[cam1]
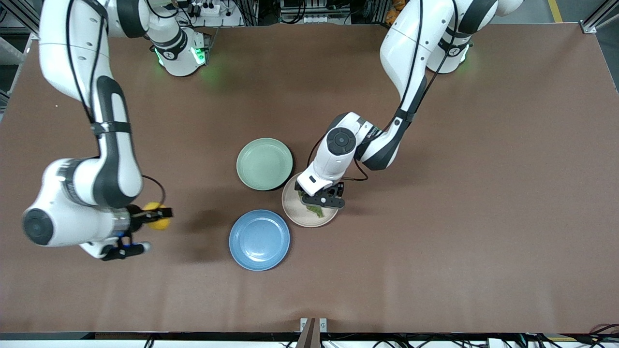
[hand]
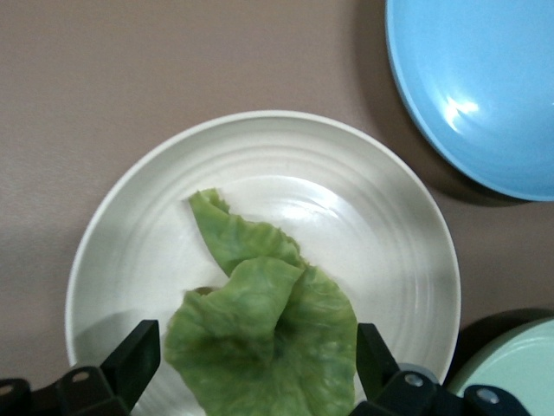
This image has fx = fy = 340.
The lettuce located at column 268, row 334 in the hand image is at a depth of 0.17 m.
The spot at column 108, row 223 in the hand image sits 0.16 m from the camera.
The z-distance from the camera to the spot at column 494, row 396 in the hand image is 0.09 m.
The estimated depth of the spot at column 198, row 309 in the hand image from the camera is 0.17 m.
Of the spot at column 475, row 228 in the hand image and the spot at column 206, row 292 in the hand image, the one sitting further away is the spot at column 475, row 228 in the hand image.
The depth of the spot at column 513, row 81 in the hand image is 0.21 m.
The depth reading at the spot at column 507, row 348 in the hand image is 0.20 m.
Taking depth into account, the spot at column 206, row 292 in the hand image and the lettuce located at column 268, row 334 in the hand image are 0.04 m apart.
